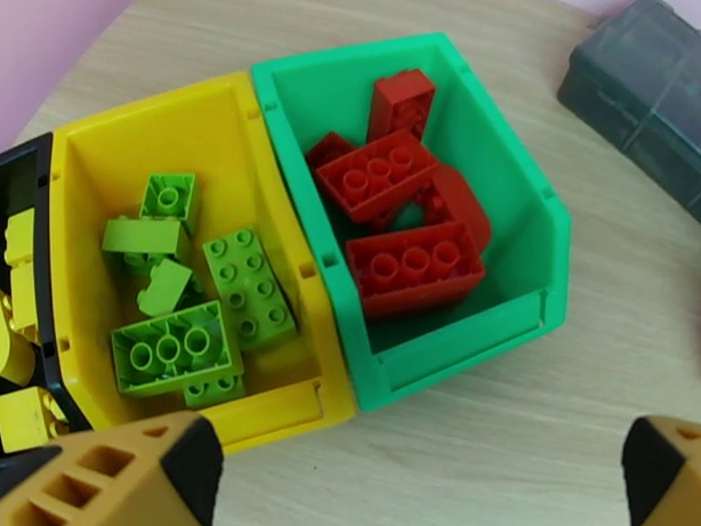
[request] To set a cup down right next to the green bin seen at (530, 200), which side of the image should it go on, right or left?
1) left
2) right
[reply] 2
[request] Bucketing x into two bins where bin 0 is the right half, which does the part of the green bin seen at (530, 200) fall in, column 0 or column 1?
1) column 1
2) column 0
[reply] 2
